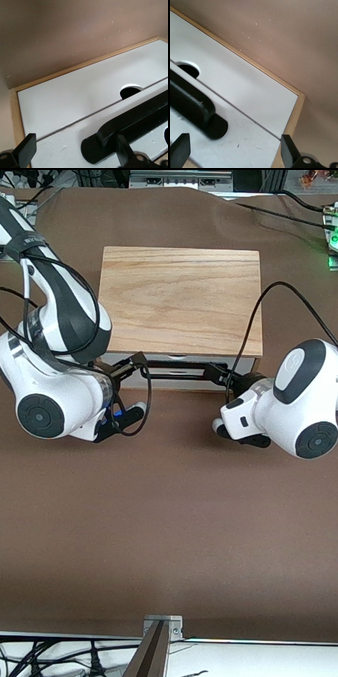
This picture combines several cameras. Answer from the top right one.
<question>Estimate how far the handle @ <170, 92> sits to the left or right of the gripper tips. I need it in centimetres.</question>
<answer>Left: 7.9 centimetres</answer>
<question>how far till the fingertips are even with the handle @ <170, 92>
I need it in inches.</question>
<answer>0.9 inches</answer>
